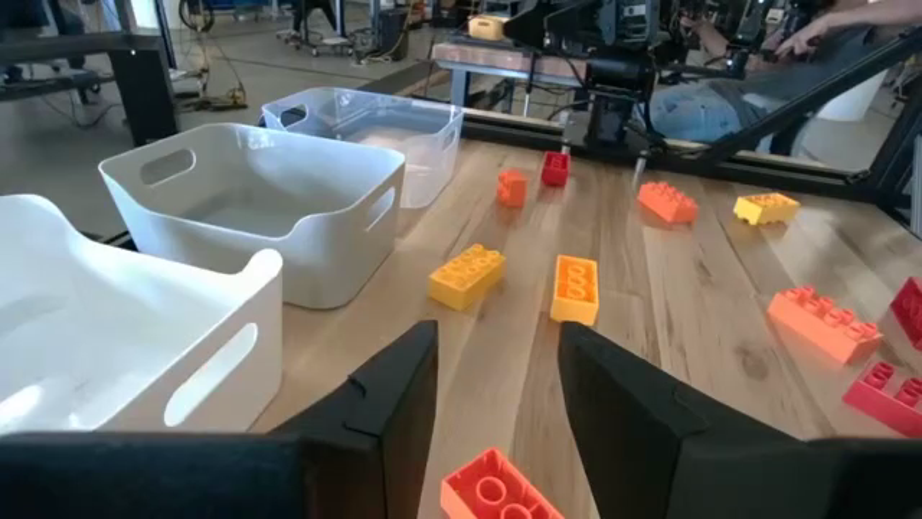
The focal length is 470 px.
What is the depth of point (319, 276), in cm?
31.4
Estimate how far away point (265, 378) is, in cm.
24.8
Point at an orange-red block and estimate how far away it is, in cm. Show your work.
Location: (660, 196)
Edge pixels: (643, 186), (694, 220)
Apparent size = √((694 - 643)² + (220 - 186)²) = 61 px
Physical size ≈ 6.9 cm
Distance from the camera = focal length × physical size / apparent size = 470 × 6.9 / 61 = 53.2 cm
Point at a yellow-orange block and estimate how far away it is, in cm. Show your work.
Location: (463, 280)
Edge pixels: (454, 258), (481, 297)
Apparent size = √((481 - 454)² + (297 - 258)²) = 47 px
Physical size ≈ 3.8 cm
Distance from the camera = focal length × physical size / apparent size = 470 × 3.8 / 47 = 38.0 cm
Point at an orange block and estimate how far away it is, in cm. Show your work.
Location: (846, 338)
Edge pixels: (812, 343), (835, 308)
Apparent size = √((835 - 812)² + (343 - 308)²) = 42 px
Physical size ≈ 3.1 cm
Distance from the camera = focal length × physical size / apparent size = 470 × 3.1 / 42 = 34.7 cm
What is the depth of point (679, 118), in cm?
66.2
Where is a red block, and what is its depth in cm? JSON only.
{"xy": [885, 398], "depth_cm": 27.9}
